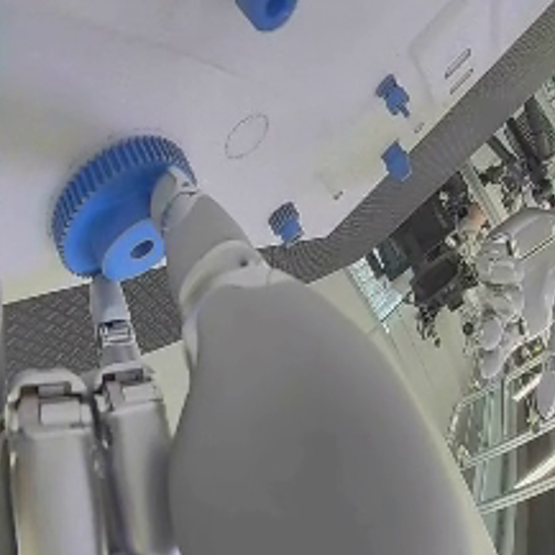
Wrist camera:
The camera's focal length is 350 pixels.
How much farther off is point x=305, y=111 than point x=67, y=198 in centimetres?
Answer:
6.6 cm
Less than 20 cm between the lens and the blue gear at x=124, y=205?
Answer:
yep
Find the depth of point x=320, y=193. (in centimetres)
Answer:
26.6 cm
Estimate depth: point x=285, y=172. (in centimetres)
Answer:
20.4 cm
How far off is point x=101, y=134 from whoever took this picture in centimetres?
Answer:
9.6 cm
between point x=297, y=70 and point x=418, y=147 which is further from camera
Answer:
point x=418, y=147
